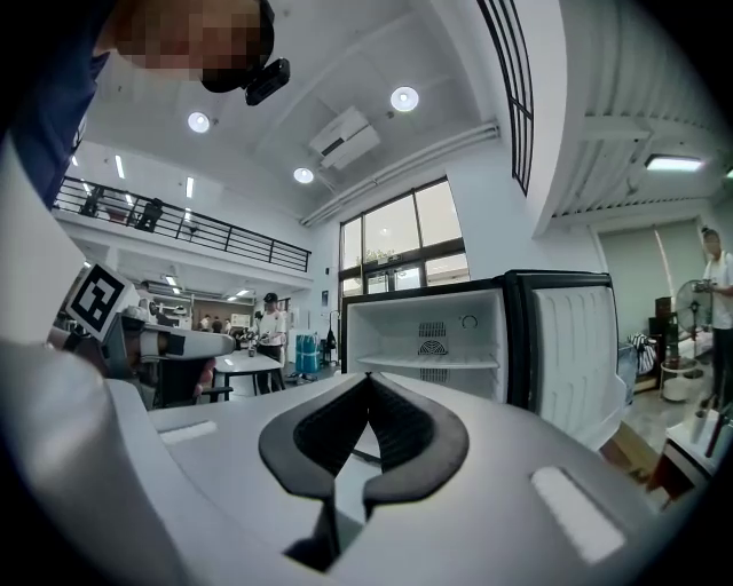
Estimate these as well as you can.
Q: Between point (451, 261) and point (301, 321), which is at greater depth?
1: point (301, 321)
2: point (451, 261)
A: 1
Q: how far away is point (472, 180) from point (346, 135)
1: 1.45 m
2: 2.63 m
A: 2
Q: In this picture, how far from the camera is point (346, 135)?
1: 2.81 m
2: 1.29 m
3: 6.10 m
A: 1
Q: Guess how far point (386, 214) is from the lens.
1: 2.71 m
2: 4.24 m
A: 2
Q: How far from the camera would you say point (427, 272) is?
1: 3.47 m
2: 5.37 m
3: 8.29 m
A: 1
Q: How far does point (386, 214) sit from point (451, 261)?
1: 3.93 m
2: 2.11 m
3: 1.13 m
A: 2
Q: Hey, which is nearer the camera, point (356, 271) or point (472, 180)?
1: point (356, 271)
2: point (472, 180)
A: 2
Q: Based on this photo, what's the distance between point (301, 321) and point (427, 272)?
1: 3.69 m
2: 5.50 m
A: 1
